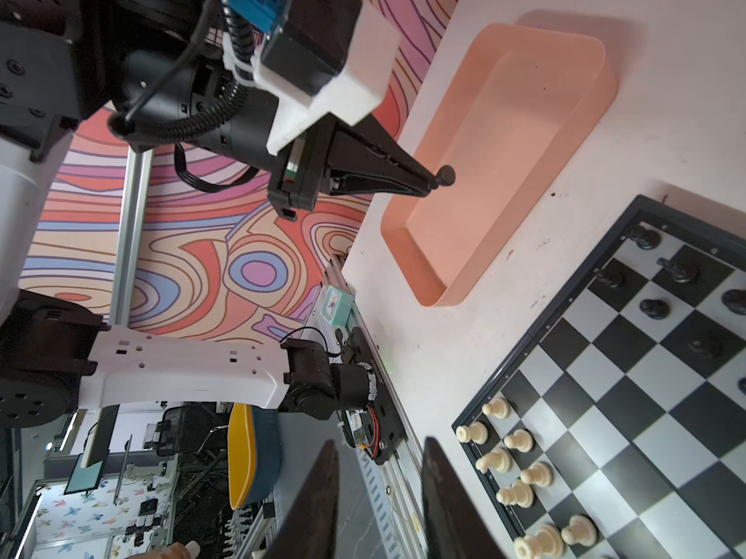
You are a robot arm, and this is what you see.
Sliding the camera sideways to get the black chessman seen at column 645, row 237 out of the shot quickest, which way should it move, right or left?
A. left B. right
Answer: A
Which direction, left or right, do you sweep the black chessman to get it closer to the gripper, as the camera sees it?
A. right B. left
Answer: B
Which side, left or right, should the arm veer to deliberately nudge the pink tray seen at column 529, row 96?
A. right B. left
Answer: A
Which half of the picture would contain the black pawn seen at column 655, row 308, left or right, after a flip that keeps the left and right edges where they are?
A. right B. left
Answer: A
